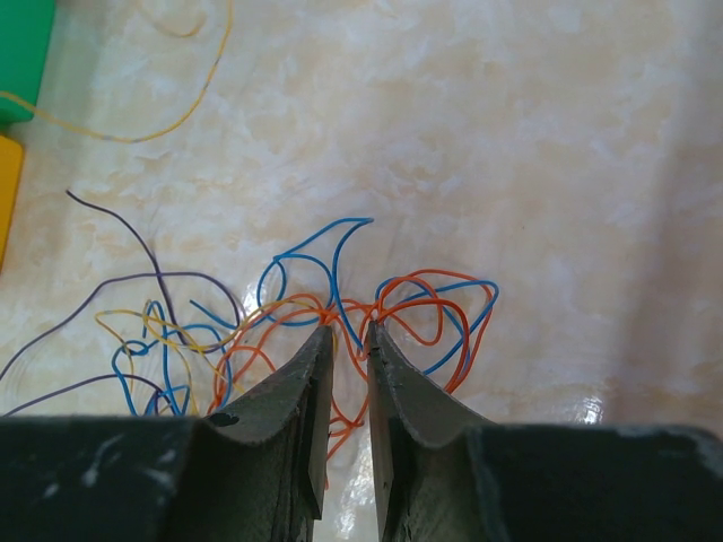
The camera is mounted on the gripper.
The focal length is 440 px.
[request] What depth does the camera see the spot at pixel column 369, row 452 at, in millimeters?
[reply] The depth is 223 mm.
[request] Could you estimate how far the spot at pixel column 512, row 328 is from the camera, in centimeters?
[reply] That's 21.7 cm.
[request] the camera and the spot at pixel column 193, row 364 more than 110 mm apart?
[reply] Yes
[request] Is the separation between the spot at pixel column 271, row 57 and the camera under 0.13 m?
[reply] No
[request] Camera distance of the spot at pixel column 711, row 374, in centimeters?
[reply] 19.3 cm or so.
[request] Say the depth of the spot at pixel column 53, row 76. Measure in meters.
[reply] Depth: 0.326 m.
